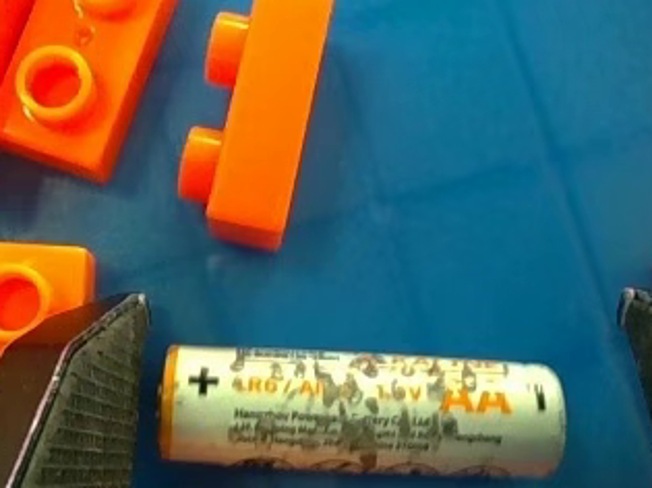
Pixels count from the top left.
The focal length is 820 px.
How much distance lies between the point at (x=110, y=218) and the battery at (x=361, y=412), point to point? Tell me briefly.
It comes to 4.2 cm.
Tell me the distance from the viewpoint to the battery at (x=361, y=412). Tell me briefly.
Approximately 9.8 cm.
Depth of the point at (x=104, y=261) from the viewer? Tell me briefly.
The point at (x=104, y=261) sits about 10.8 cm away.
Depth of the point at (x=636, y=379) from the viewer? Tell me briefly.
11.6 cm from the camera.
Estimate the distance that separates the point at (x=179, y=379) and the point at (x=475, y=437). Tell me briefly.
Roughly 3.6 cm.
